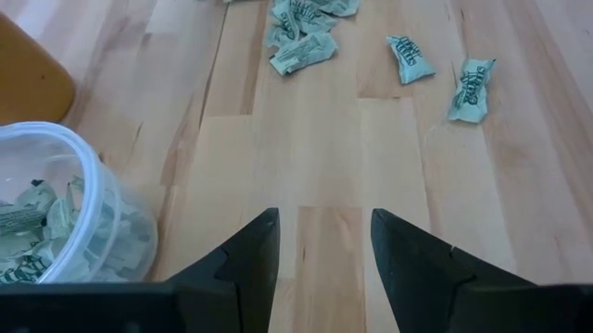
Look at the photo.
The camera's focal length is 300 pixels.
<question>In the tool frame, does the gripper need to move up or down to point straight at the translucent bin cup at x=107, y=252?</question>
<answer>down</answer>
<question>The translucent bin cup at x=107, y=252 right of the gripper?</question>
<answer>nope</answer>
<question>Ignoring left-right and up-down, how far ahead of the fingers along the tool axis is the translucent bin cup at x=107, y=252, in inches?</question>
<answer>about 1.2 in</answer>
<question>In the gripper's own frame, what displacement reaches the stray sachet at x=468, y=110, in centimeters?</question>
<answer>right by 11.5 cm, up by 2.1 cm, forward by 12.8 cm</answer>
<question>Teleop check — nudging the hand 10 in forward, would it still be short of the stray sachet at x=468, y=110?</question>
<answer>nope</answer>
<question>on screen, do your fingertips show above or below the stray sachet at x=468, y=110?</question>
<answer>below</answer>
